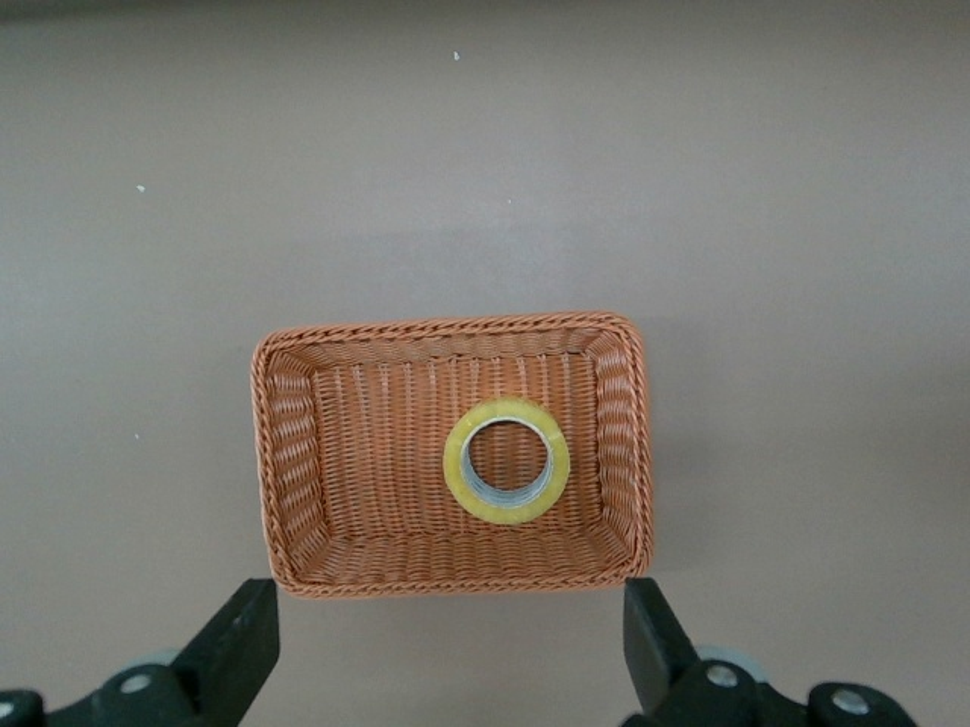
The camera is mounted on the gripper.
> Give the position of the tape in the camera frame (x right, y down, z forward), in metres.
[0.006, 0.120, 0.517]
